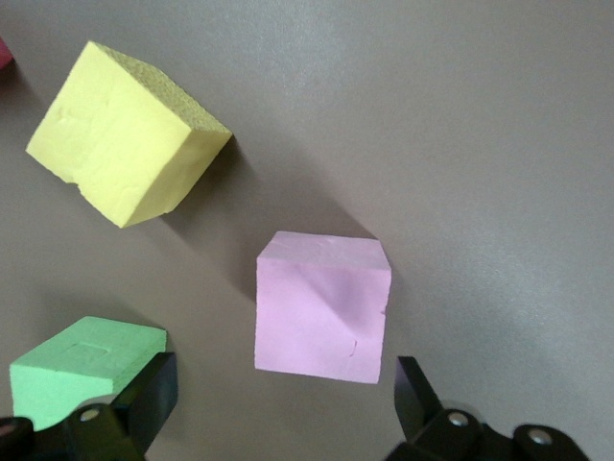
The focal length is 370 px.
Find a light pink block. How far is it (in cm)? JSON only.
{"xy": [321, 308], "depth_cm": 17.8}
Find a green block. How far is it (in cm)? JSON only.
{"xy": [82, 370], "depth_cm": 20.6}
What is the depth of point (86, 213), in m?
0.24
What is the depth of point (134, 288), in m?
0.25
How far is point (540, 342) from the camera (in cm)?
23.3
